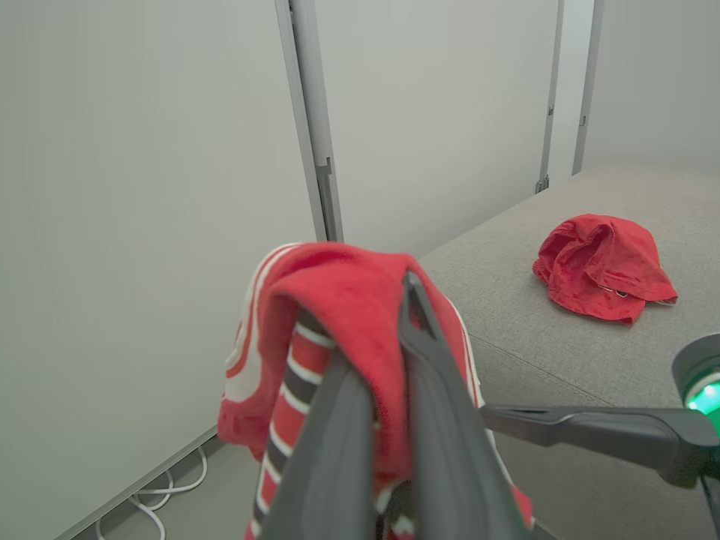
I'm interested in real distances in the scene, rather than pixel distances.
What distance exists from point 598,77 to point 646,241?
102.9cm

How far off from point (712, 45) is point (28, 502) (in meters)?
1.80

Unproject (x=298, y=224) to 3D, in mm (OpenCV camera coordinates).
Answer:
(-121, -91, 748)

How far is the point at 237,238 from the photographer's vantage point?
667mm

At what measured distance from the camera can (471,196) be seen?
45.00 inches

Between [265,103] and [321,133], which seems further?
[321,133]

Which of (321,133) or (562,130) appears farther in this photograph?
(562,130)

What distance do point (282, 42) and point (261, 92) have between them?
9.6cm

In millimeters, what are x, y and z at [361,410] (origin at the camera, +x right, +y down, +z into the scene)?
(1, 25, 67)

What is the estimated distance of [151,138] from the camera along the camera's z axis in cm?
53.6

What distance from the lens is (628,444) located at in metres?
0.12

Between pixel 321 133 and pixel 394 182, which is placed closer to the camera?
pixel 321 133

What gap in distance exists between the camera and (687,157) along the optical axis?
1.03 m

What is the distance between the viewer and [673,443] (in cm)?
11.2

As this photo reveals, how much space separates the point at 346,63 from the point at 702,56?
105.8 cm

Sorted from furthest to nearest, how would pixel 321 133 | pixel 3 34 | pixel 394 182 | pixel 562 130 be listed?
1. pixel 562 130
2. pixel 394 182
3. pixel 321 133
4. pixel 3 34

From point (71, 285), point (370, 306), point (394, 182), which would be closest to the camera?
point (370, 306)

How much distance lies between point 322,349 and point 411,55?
0.88m

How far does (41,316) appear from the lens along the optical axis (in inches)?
19.99

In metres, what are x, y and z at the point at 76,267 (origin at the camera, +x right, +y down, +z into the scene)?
(-0.376, -0.004, 0.520)

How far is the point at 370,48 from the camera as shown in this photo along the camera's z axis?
728 millimetres

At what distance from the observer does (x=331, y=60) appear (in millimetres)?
684

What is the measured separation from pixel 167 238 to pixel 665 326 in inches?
26.95
